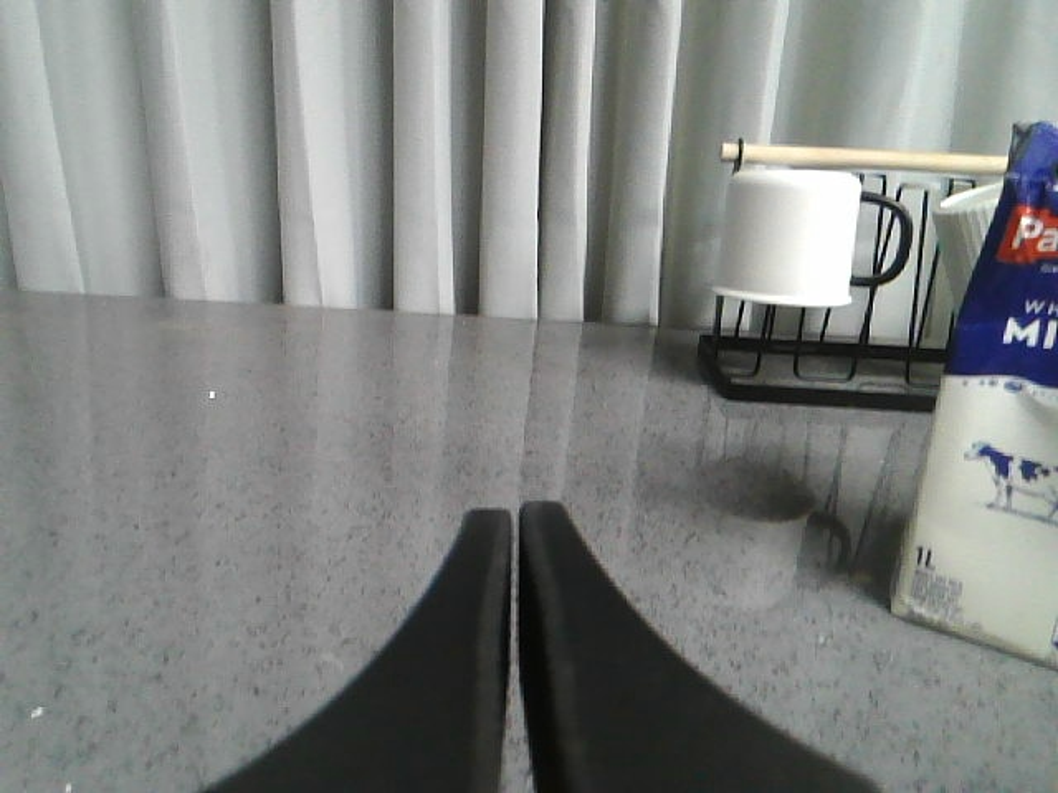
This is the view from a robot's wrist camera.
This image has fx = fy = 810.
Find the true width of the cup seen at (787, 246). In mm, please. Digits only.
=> 88
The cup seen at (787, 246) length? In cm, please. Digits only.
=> 12.7
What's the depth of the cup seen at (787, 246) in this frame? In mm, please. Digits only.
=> 541
